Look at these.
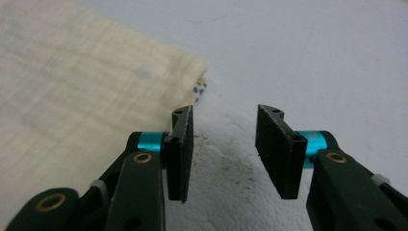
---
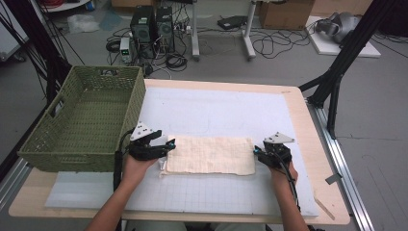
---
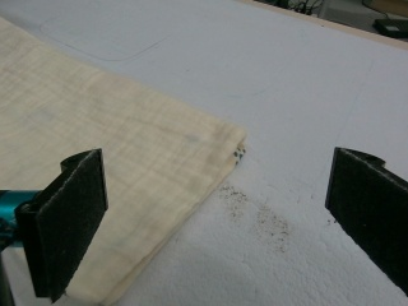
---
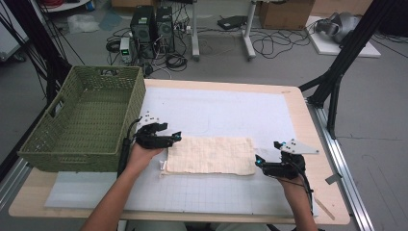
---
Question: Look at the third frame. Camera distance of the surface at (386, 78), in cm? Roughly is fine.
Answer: 28 centimetres.

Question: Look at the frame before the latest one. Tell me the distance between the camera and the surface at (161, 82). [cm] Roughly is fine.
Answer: 25 centimetres.

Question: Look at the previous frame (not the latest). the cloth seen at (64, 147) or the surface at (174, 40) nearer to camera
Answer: The cloth seen at (64, 147).

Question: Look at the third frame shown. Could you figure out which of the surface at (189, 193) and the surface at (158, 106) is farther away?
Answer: The surface at (158, 106).

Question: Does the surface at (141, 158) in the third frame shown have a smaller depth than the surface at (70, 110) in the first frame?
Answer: No.

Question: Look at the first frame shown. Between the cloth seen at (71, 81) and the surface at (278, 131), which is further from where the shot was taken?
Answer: The cloth seen at (71, 81).

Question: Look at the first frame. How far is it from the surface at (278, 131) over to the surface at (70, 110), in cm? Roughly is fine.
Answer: 11 centimetres.

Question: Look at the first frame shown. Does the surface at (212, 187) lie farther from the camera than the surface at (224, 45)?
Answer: No.

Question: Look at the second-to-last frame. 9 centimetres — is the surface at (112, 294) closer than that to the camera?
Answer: No.

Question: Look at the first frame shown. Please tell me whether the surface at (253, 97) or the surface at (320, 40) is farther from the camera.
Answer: The surface at (320, 40).

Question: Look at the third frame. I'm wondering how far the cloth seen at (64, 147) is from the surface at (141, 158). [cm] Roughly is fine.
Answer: 6 centimetres.

